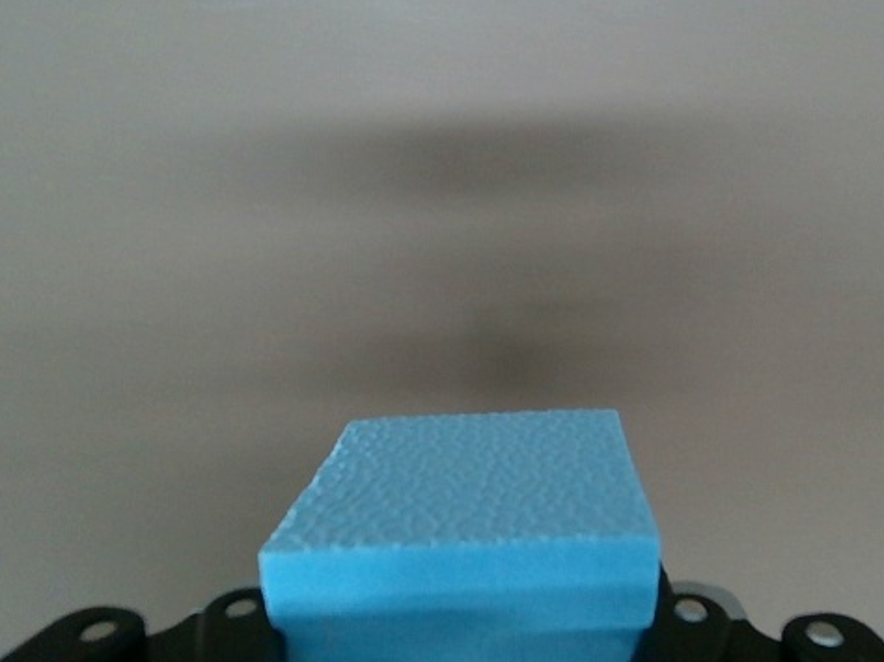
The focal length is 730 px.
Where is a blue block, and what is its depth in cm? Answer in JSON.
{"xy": [463, 556], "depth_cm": 11.0}
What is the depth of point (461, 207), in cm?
29.5
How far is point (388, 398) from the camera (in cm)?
31.9
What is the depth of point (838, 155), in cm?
29.6
